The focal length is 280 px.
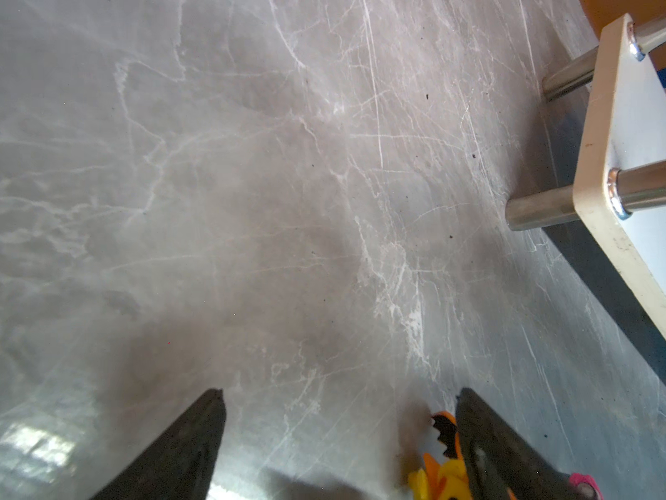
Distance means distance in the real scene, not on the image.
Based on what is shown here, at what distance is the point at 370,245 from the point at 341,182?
1.43 inches

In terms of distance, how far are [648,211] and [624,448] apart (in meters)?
0.241

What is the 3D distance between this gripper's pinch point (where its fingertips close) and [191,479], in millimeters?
46

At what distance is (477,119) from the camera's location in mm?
219

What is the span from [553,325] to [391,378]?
18.1 centimetres

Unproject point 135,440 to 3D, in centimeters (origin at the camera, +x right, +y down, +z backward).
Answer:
(-7.0, 6.3, -10.3)

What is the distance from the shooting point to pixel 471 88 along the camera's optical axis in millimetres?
220

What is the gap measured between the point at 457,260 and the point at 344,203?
0.094 metres

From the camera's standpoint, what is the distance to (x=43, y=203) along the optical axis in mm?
98

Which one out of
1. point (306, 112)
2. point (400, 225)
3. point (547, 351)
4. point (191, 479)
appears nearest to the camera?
point (191, 479)

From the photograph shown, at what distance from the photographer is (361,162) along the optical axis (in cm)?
16.1

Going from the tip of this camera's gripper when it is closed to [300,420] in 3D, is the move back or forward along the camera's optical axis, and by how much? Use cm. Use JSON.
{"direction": "forward", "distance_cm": 3.6}

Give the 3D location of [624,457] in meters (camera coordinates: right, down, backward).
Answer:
(0.294, 0.194, -0.276)

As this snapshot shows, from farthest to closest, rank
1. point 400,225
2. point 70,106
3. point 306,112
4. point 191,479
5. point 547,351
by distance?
point 547,351
point 400,225
point 306,112
point 70,106
point 191,479

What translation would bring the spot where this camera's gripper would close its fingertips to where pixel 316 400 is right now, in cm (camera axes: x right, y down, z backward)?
(-1.0, 1.8, -4.0)

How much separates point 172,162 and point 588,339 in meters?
0.369

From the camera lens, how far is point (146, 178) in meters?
0.112

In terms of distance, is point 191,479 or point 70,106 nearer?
point 191,479

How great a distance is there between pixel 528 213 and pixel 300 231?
181 mm

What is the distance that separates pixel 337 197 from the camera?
0.152 meters

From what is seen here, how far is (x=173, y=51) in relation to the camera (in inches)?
4.76

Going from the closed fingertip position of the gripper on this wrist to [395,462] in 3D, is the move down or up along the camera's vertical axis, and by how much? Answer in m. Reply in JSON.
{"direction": "down", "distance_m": 0.058}

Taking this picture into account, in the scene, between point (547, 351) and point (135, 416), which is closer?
point (135, 416)

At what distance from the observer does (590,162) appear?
0.173 meters

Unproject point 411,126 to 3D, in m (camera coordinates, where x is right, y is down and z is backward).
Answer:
(0.052, -0.077, -0.183)

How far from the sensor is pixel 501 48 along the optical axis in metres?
0.247

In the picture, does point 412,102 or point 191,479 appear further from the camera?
point 412,102
